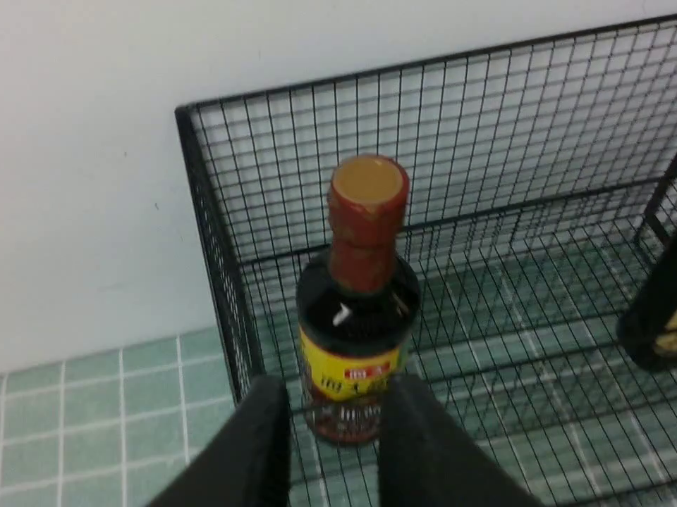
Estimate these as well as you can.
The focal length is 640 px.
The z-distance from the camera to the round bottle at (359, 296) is 30.0 cm.
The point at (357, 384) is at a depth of 34.8 cm.
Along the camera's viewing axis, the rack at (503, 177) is 48.5 cm out.
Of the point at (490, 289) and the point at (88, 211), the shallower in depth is the point at (88, 211).
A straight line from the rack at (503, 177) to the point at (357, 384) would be 22.1 cm long.
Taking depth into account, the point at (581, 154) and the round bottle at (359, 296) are 26.8 cm apart.
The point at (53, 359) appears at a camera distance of 52.1 cm.
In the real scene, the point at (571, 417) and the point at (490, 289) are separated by 12.2 cm, point to point.
